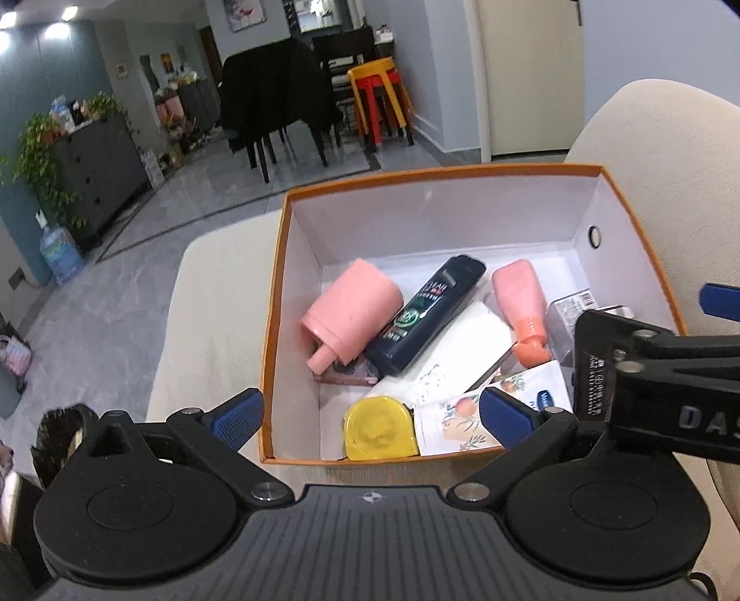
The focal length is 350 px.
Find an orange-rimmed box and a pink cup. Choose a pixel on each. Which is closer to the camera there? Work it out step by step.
Orange-rimmed box: at (273, 324), depth: about 22.3 cm
Pink cup: at (352, 317), depth: about 25.8 cm
Comparison: 22.3 < 25.8
Closer to the camera: orange-rimmed box
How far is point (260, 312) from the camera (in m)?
0.365
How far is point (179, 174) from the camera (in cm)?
287.8
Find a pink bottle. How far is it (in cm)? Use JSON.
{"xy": [521, 305], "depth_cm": 26.9}
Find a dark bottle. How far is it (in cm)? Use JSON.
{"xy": [430, 315], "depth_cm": 28.2}
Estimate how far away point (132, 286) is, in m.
1.428
